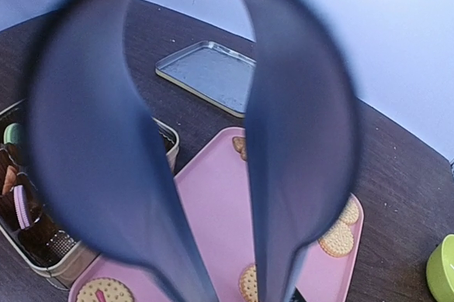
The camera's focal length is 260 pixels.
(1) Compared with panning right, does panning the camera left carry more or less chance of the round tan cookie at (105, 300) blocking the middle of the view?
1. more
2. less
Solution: 1.
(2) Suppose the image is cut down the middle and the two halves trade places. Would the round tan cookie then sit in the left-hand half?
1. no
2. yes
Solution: 1.
